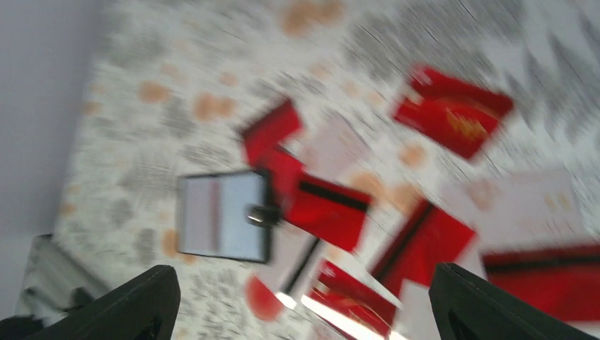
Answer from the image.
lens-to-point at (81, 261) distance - 54.8 cm
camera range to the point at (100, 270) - 51.2 cm
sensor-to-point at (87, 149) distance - 58.1 cm
